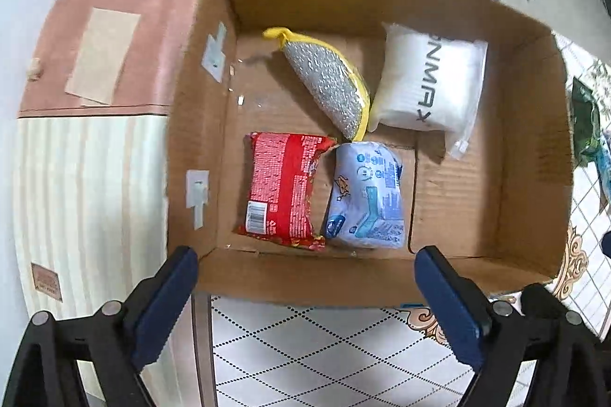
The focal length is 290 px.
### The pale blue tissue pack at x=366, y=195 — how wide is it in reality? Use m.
Close to 0.066 metres.

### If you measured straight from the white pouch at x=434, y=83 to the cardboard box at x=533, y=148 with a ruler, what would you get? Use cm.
About 13.5 centimetres.

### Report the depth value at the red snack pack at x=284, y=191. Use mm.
The red snack pack at x=284, y=191 sits about 237 millimetres away.

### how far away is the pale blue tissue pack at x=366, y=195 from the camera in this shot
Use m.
I'd say 0.234 metres.

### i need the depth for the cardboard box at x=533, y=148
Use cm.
Maybe 22.8 centimetres.

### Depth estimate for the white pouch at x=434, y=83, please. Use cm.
Estimated at 22.3 centimetres.

